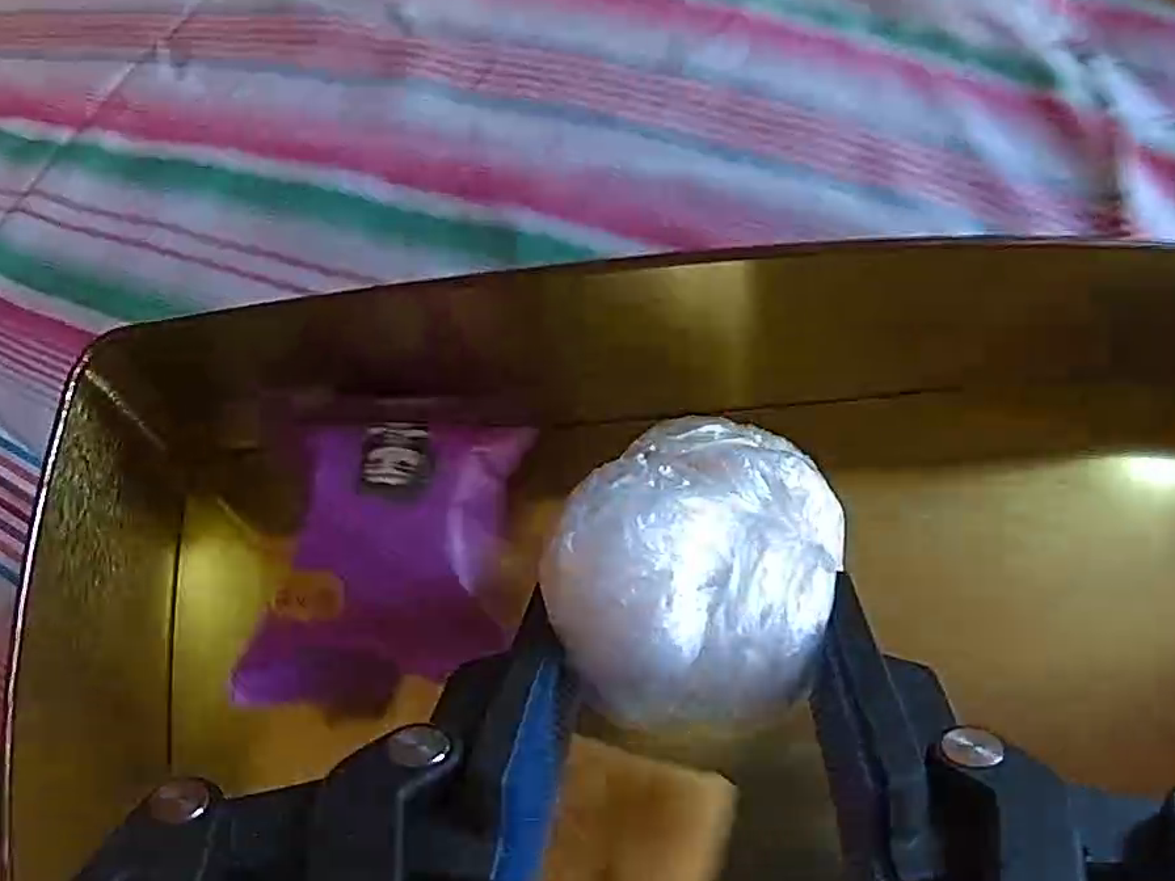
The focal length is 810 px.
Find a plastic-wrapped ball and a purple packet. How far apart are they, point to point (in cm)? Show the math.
Plastic-wrapped ball: at (693, 561), depth ≈ 10.4 cm
Purple packet: at (379, 602), depth ≈ 11.8 cm
Offset in the image plane ≈ 5.1 cm
Depth offset = 11.8 − 10.4 = 1.4 cm
Total distance = √(offset in the image plane² + depth offset²) = √(5.1² + 1.4²) = 5.3 cm
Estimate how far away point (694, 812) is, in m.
0.115
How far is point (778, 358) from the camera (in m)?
0.161
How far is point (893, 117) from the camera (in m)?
0.233
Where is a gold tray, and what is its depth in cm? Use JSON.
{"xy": [1137, 496], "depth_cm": 17.2}
